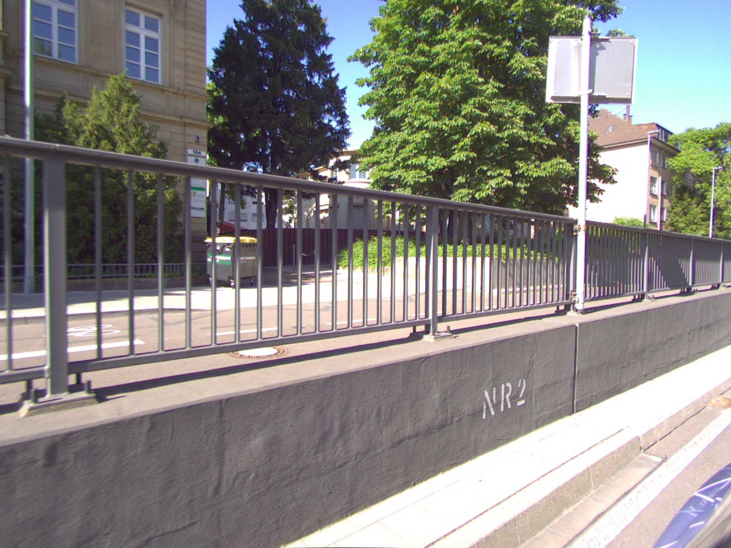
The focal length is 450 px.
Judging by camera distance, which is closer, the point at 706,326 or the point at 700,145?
the point at 706,326

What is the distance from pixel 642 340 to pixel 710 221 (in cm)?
5346

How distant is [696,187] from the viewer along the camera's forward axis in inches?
1934

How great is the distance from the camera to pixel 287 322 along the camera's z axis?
24.0ft

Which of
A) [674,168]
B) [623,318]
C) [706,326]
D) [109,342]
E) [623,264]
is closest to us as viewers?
[623,318]

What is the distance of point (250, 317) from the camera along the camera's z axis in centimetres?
775

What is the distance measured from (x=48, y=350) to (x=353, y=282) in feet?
13.4

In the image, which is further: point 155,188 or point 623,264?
point 155,188

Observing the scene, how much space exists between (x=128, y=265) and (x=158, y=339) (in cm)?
609

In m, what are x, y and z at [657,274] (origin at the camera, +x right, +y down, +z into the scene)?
(4.33, 0.01, 6.97)

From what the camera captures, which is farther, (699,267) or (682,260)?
(699,267)

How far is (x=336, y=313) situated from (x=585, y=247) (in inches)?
183

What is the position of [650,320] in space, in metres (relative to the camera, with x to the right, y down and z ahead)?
(3.42, 0.54, 5.62)

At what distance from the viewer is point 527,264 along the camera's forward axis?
14.1 ft

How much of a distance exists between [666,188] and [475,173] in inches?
1823

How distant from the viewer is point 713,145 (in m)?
49.4

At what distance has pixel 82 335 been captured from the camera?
19.2ft

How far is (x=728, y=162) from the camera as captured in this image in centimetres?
4792

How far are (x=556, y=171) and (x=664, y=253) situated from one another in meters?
8.32

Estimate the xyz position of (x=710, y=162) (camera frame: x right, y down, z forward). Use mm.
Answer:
(32777, -10233, 44684)

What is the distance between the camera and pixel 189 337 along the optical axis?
596cm

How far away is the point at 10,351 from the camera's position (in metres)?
4.89

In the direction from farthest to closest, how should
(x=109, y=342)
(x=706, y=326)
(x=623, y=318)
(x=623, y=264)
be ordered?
1. (x=706, y=326)
2. (x=623, y=264)
3. (x=109, y=342)
4. (x=623, y=318)
